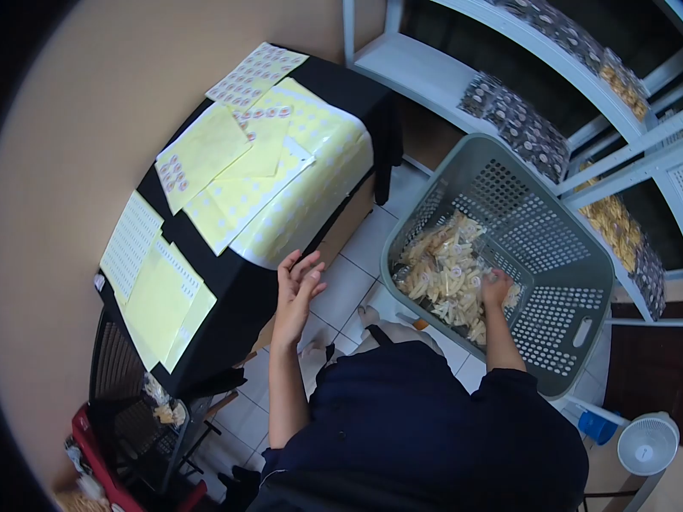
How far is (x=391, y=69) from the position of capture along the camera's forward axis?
74.6 centimetres

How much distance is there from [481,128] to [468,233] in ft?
1.205

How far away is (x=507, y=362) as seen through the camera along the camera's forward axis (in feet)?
1.062

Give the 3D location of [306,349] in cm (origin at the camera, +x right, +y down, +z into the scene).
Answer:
(-16.1, 40.8, 110.9)

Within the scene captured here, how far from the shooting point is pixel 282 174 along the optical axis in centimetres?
44.1

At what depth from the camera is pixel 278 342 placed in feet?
1.041

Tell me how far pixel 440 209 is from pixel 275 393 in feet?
2.309

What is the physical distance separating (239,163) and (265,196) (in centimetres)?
9.7

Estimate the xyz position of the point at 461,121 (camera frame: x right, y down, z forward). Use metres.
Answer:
(0.380, -0.455, 0.723)

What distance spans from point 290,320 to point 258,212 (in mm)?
209

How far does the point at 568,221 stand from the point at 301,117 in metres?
0.676

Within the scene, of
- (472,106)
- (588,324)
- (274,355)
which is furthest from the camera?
(472,106)

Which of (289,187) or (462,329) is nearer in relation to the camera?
(289,187)

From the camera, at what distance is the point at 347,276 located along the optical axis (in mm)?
1233

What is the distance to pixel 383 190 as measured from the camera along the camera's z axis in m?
0.962

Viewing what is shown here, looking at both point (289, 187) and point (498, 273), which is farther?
point (498, 273)

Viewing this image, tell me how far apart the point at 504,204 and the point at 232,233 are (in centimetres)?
68.4

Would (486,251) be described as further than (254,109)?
Yes

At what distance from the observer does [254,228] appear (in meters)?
0.439

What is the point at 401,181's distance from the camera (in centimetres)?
120.2

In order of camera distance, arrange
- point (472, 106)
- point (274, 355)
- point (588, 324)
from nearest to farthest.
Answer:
point (274, 355), point (588, 324), point (472, 106)

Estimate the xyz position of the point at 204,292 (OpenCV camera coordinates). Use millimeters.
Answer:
(-251, 62, 428)

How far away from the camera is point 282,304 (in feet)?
1.101
